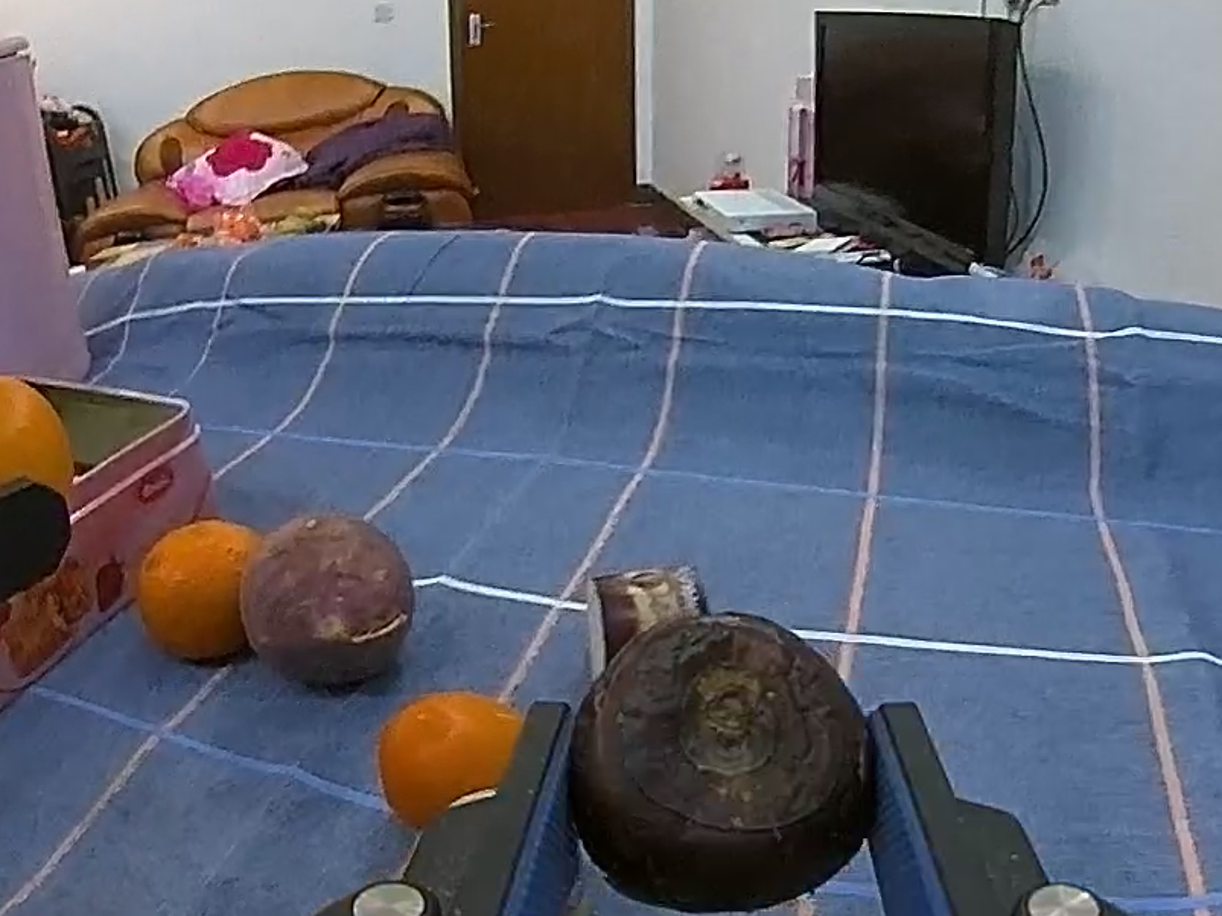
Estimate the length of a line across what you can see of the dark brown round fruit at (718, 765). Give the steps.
True size ≈ 3.6 cm
Edges: (700, 617), (736, 911)
Size in pixels = √((736 − 700)² + (911 − 617)²) = 296 px
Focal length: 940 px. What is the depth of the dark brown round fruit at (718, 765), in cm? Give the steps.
Distance from the camera = focal length × true size ÷ size in pixels = 940 × 3.6 ÷ 296 = 11.4 cm
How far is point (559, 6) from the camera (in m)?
3.871
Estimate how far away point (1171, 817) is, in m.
0.198
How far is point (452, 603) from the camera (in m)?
0.282
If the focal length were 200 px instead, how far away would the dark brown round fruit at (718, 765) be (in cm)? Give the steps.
Distance from the camera = focal length × true size ÷ size in pixels = 200 × 3.6 ÷ 296 = 2.4 cm
